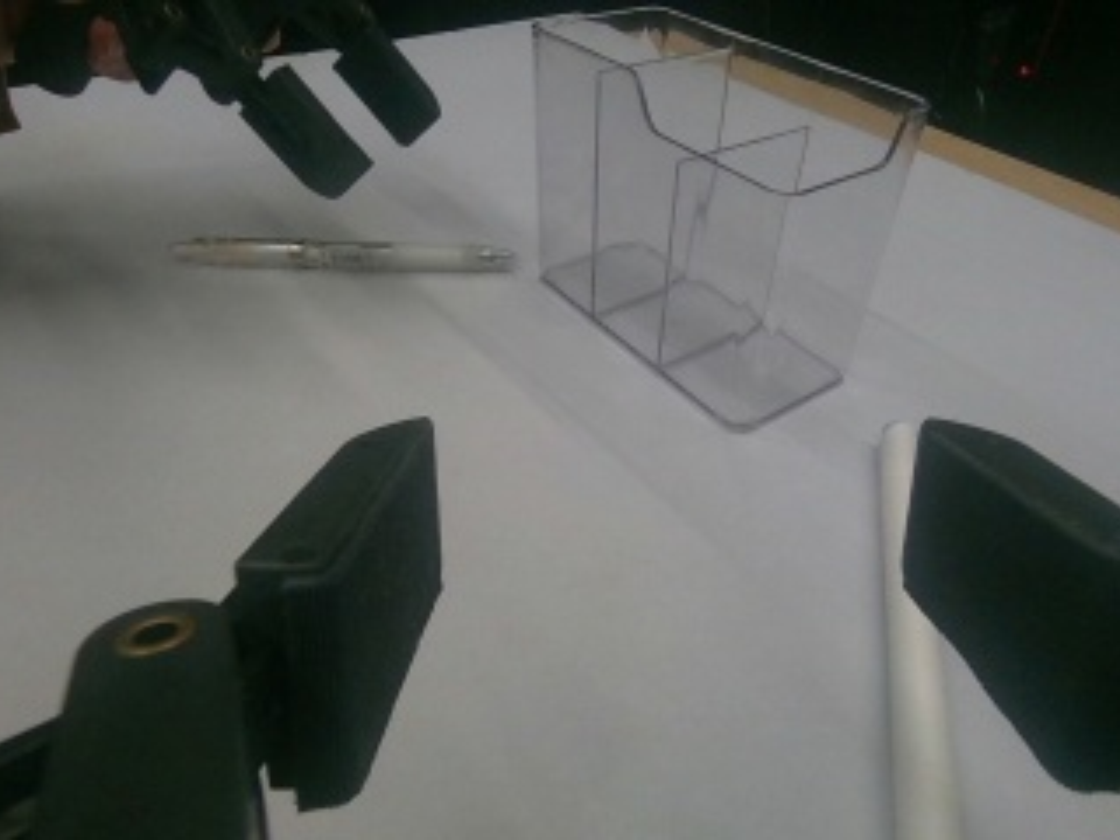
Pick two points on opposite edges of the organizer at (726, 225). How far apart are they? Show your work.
Physical size ≈ 12.8 cm
Opposite edges: (539, 169), (873, 275)
Size in the image = √((873 - 539)² + (275 - 169)²) = 350 px
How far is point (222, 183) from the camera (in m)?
0.39
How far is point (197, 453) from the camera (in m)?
0.24
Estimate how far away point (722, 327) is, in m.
0.24
